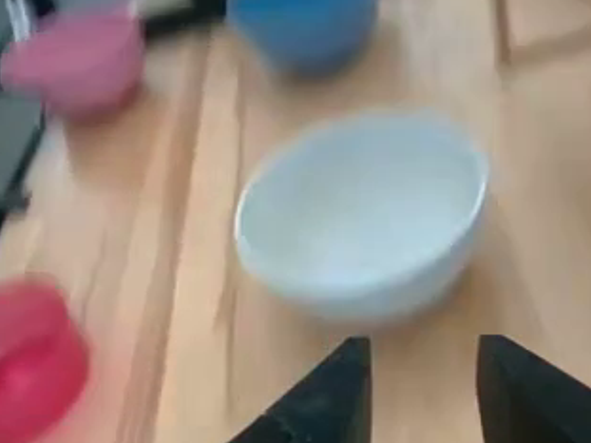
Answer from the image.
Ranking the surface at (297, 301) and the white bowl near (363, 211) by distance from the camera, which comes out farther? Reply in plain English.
My answer is the white bowl near (363, 211).
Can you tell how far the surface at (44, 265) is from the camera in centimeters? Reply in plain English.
About 52.2 centimetres.
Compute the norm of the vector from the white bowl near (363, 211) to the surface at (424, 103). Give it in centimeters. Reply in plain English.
~15.2 centimetres
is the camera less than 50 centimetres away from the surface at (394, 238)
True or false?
True
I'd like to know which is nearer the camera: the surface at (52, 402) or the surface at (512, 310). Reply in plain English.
The surface at (512, 310) sits closer.
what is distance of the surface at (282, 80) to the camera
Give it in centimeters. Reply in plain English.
The surface at (282, 80) sits about 61.4 centimetres away.
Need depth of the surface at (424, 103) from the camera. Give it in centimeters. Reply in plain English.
That's 51.1 centimetres.
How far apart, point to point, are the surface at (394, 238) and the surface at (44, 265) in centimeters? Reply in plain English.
Close to 30.1 centimetres.
